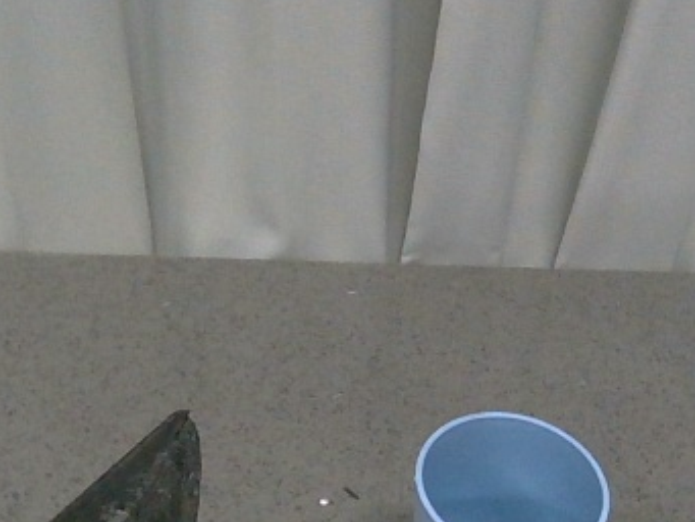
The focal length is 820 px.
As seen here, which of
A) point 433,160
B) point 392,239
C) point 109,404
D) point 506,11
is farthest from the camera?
point 392,239

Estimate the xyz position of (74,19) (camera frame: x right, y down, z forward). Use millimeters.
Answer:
(-186, -164, 565)

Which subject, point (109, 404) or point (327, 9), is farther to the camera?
point (327, 9)

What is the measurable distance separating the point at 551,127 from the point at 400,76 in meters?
0.121

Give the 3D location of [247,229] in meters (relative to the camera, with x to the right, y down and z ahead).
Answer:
(-0.080, -0.025, 0.665)

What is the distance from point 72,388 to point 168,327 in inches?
3.36

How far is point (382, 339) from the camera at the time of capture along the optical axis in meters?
0.574

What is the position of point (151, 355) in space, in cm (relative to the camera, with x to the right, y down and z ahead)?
(-13.1, 6.4, 54.7)

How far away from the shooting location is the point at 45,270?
0.635 m

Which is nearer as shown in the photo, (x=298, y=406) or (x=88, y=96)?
(x=298, y=406)

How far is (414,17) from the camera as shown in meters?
0.583

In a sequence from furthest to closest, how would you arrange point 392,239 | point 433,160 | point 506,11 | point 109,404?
point 392,239, point 433,160, point 506,11, point 109,404

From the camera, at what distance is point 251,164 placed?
2.082ft

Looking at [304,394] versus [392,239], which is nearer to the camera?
[304,394]

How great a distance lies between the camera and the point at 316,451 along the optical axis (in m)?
0.475

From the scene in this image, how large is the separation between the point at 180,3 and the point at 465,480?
383 millimetres

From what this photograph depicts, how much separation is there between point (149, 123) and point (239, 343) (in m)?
0.186

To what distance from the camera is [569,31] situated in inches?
22.77

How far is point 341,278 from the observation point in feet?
2.104

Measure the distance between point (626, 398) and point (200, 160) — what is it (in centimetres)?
35.7

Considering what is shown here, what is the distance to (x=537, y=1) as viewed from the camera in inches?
21.93

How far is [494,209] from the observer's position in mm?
643

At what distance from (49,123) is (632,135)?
42.9cm
